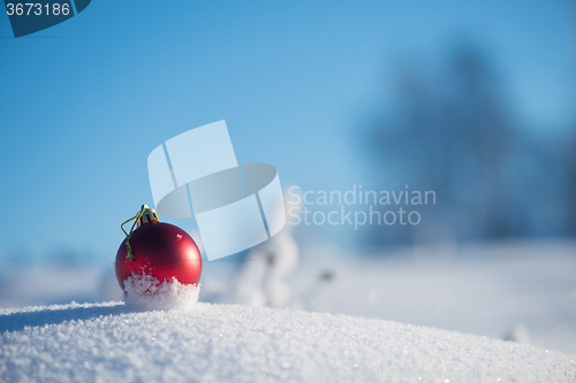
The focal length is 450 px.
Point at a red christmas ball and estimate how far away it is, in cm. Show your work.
Position in the image: (159, 253)
Opposite edges: (119, 247), (201, 259)
Apparent span = √((201 − 119)² + (259 − 247)²) = 83 px
Real span ≈ 5.8 cm
Distance = focal length × real span ÷ apparent span = 450 × 5.8 ÷ 83 = 31.4 cm
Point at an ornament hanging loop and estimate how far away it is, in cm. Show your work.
Position in the image: (130, 234)
Opposite edges: (126, 258), (142, 205)
Apparent span = √((142 − 126)² + (258 − 205)²) = 55 px
Real span ≈ 3.8 cm
Distance = focal length × real span ÷ apparent span = 450 × 3.8 ÷ 55 = 31.1 cm
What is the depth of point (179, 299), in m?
0.317
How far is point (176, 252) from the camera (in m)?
0.314
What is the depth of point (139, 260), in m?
0.311
